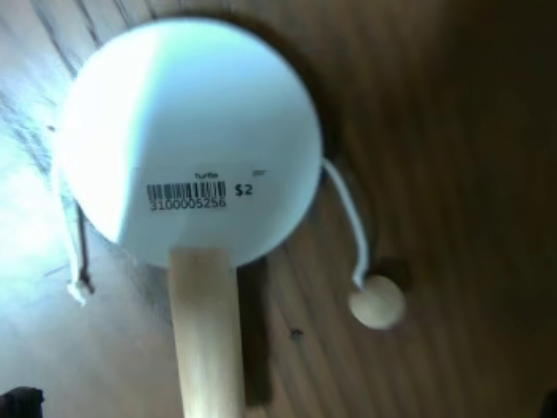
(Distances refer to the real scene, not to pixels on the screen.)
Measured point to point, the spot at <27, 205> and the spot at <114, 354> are 4.4cm apart.
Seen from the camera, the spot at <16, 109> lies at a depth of 10.7cm.
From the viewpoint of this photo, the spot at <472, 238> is 12.0cm away.
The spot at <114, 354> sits 13.2cm from the camera.
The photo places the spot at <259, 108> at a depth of 10.0cm.
